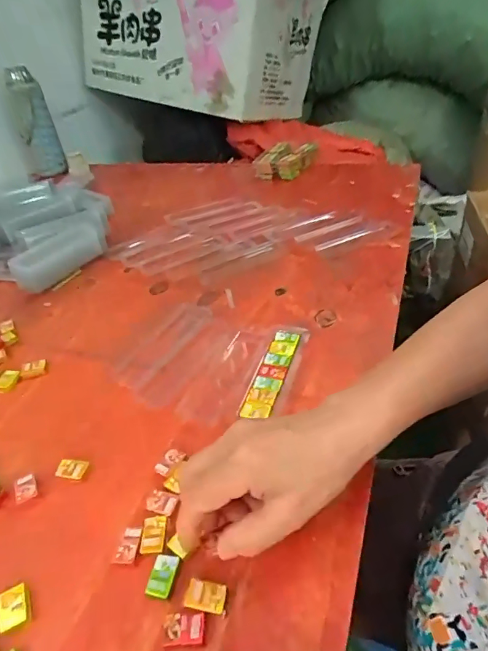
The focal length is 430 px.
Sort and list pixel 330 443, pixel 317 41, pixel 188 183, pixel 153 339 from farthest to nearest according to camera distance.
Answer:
pixel 317 41 > pixel 188 183 > pixel 153 339 > pixel 330 443

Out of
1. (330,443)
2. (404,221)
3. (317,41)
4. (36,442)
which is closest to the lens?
(330,443)

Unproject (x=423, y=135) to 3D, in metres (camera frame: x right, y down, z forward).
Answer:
(0.543, -0.574, 1.284)

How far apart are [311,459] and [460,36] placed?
1.266 meters

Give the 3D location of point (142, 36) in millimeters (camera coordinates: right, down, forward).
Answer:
(-236, -675, 995)

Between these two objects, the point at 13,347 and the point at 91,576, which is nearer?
the point at 91,576

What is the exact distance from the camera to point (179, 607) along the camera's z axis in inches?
10.76

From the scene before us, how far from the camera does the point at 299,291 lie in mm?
528

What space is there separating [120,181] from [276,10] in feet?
1.578

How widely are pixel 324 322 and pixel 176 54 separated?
801 mm

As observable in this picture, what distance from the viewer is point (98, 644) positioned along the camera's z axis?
26.6 cm

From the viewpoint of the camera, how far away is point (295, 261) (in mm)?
576

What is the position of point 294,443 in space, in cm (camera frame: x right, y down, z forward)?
(3.1, 7.4, 26.5)

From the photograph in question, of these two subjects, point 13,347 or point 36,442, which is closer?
point 36,442

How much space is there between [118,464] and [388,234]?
0.467 meters

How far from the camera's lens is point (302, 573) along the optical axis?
0.286 m

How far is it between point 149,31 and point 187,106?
0.182 metres

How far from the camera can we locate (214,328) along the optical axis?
1.616ft

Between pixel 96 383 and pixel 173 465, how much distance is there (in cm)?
14.4

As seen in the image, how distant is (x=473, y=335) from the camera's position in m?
0.325

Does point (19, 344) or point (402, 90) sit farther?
point (402, 90)

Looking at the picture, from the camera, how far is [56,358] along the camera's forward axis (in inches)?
18.95

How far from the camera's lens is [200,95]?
3.090 ft
